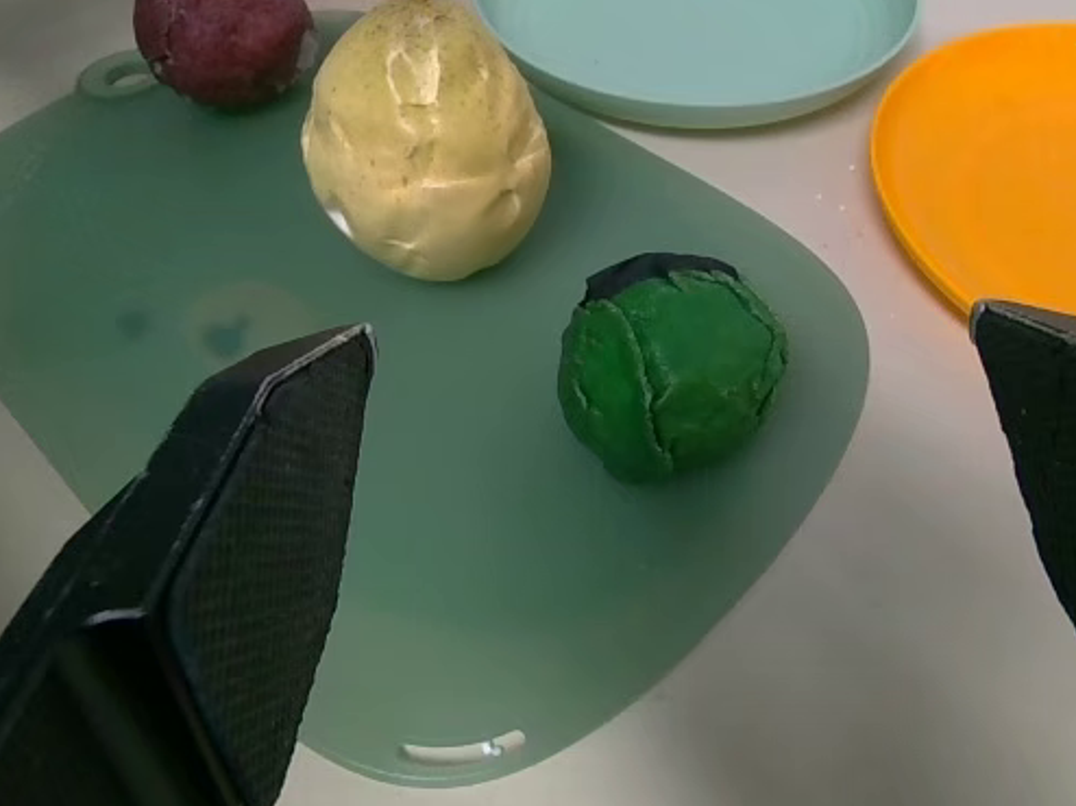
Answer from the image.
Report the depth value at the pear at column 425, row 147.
About 22.8 centimetres.
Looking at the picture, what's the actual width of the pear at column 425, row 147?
Close to 6.7 centimetres.
